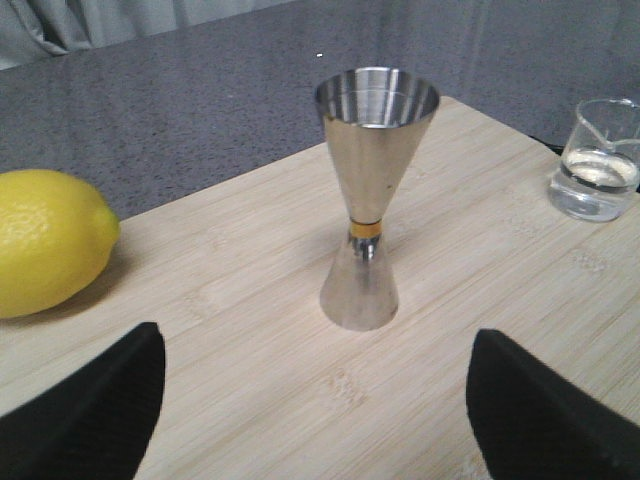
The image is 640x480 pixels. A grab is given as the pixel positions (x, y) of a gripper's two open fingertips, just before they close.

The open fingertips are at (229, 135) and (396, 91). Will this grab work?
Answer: No

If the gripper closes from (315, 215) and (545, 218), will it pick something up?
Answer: No

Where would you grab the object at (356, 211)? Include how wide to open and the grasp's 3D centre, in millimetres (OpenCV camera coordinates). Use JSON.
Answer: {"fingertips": [[286, 151], [455, 168]], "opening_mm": 69, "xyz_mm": [20, -25, 202]}

